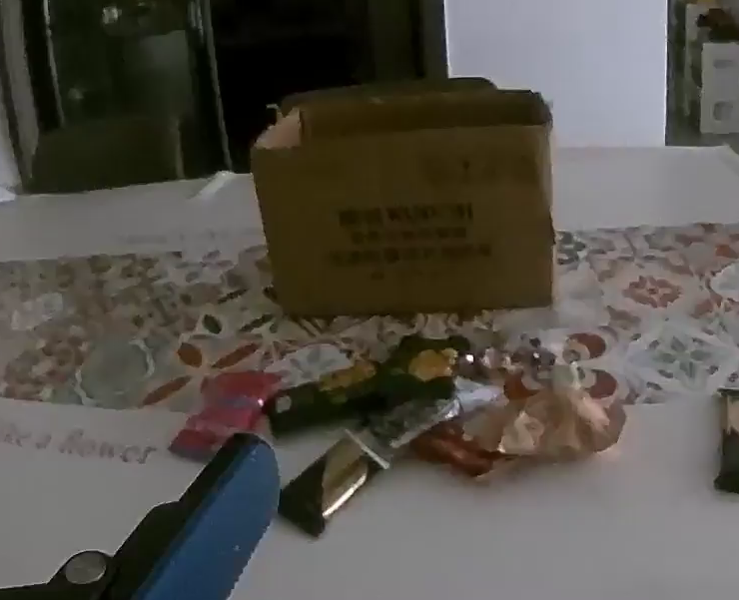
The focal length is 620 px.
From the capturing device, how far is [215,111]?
6.059ft

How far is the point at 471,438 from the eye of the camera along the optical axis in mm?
342

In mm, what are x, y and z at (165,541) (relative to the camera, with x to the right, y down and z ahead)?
(-31, 34, 81)

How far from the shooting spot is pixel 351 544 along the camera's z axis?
12.24 inches

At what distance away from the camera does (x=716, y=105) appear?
3153mm

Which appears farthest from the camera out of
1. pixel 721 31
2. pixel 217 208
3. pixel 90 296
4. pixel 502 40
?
pixel 721 31

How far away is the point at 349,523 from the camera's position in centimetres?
32.5

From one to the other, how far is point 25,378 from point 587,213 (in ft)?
1.99

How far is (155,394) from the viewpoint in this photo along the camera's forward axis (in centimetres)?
46.1

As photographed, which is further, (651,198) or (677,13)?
(677,13)

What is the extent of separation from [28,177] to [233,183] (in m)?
1.50

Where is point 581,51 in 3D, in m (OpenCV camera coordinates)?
(0.538, -0.659, 1.459)

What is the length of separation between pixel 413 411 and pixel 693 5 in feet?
13.27

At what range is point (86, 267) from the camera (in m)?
0.72

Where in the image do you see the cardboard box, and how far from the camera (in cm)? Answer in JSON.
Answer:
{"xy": [407, 212], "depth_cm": 46.0}

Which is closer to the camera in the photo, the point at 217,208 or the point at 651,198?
the point at 651,198

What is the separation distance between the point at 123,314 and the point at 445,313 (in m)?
0.33

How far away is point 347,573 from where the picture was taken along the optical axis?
0.29 meters
